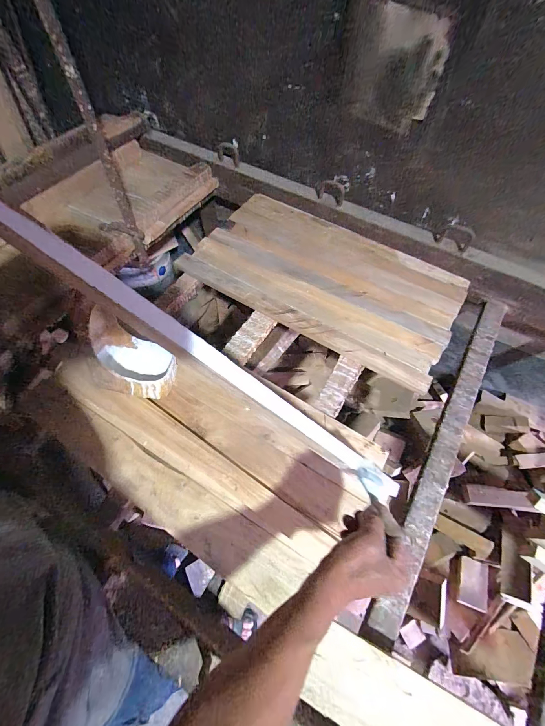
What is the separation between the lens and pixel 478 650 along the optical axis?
946 millimetres

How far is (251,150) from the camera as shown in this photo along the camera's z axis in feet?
3.440

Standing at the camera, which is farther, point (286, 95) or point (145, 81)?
point (145, 81)

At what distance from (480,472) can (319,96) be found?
1.294m

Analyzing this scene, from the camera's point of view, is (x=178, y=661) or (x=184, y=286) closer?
(x=178, y=661)

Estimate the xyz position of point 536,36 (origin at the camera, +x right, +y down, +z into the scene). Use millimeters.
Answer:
(466, -577, 533)

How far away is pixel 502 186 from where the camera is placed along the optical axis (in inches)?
29.46

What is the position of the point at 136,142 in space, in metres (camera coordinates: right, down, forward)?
(-0.514, -0.832, 1.134)

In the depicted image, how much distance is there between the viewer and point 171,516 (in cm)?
54.0

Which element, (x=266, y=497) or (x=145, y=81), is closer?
(x=266, y=497)

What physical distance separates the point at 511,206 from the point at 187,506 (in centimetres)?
102.1

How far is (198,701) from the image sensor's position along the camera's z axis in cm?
26.6

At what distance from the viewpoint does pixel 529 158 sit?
689 millimetres

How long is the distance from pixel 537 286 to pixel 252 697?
96.4 centimetres

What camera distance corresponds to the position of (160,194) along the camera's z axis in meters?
1.038

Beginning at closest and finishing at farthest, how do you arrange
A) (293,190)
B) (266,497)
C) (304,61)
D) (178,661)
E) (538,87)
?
(178,661), (266,497), (538,87), (304,61), (293,190)

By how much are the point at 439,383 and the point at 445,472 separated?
28.53 inches

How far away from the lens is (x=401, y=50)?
650mm

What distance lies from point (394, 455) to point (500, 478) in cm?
36.0

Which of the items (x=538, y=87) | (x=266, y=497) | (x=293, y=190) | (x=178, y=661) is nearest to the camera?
(x=178, y=661)

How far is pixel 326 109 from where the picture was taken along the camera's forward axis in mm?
833

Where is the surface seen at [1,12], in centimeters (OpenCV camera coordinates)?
(-44.8, -58.0, 49.8)

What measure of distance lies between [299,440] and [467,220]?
0.754m
